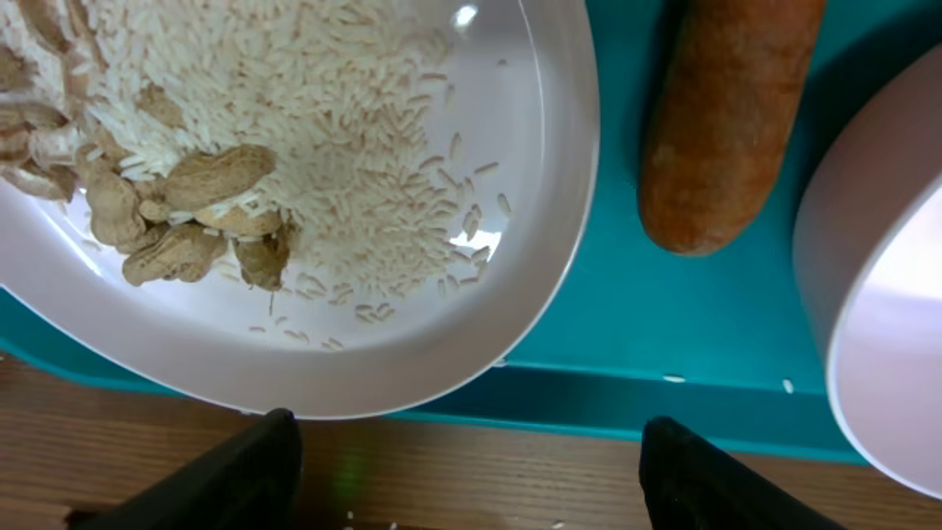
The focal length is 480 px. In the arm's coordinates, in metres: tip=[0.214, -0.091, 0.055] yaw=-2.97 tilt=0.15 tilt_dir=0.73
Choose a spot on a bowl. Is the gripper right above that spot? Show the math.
Bowl: at (869, 228)
Spot straight below the gripper: (495, 275)
Offset right in the image ≈ 0.070 m
Offset up in the image ≈ 0.041 m
Image right, in the arm's axes = (cos(yaw), sin(yaw)) = (cos(-2.97), sin(-2.97)) = (-0.985, -0.171)
Image up, in the arm's axes = (-sin(yaw), cos(yaw)) = (0.171, -0.985)
Move = offset right × image right + offset up × image up = 0.070 × (-0.985, -0.171) + 0.041 × (0.171, -0.985) = (-0.062, -0.052) m
New position = tip + move = (0.214, -0.091) + (-0.062, -0.052) = (0.152, -0.143) m
Distance to move = √((-0.062)² + (-0.052)²) = 0.081 m
Lined up (within 0.02 m)? 0.081 ≥ 0.02, so no
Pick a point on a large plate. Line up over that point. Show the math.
Large plate: at (168, 329)
Spot straight below the gripper: (495, 275)
Offset right in the image ≈ -0.121 m
Offset up in the image ≈ -0.034 m
Image right, in the arm's axes = (cos(yaw), sin(yaw)) = (cos(-2.97), sin(-2.97)) = (-0.985, -0.171)
Image up, in the arm's axes = (-sin(yaw), cos(yaw)) = (0.171, -0.985)
Move = offset right × image right + offset up × image up = -0.121 × (-0.985, -0.171) + (-0.034) × (0.171, -0.985) = (0.113, 0.054) m
New position = tip + move = (0.214, -0.091) + (0.113, 0.054) = (0.327, -0.037) m
Distance to move = √(0.113² + 0.054²) = 0.125 m
Lined up before the move (within 0.02 m)? 0.125 ≥ 0.02, so no
